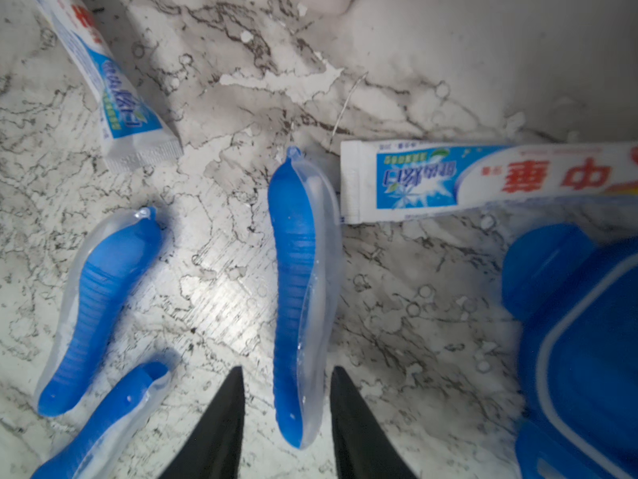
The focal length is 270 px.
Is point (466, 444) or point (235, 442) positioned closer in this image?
point (235, 442)

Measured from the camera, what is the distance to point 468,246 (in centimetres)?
10.9

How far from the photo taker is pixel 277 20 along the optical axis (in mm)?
101

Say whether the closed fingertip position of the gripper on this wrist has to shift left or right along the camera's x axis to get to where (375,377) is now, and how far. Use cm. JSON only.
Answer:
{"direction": "right", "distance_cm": 3.3}

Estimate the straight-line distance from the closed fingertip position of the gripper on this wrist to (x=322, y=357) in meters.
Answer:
0.017

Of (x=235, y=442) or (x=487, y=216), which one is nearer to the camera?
(x=235, y=442)

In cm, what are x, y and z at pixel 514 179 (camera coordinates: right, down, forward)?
(6.7, -2.0, 10.2)

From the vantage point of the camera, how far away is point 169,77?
105 mm

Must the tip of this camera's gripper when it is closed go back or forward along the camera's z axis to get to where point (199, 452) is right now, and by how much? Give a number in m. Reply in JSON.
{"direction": "back", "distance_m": 0.037}

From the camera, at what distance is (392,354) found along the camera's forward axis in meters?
0.115

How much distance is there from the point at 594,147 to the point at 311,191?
9.7cm

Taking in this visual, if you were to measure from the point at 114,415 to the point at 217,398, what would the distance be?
0.075 meters

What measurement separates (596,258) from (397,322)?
68 millimetres

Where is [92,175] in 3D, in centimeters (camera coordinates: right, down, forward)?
(-10.5, -2.8, 11.2)

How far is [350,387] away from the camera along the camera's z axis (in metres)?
0.084

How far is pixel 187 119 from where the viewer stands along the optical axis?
107 millimetres

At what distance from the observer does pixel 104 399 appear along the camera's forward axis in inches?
4.44

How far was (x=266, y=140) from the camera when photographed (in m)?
0.107

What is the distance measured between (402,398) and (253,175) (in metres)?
0.106

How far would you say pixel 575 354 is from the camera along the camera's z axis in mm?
108

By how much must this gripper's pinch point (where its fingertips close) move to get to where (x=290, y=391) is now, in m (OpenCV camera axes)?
(-0.001, 0.007, 0.009)

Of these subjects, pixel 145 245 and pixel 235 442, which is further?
pixel 145 245

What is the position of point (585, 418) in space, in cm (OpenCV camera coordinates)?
(9.4, 6.0, 11.0)

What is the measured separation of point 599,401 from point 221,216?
15.5 centimetres

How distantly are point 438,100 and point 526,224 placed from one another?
53 mm
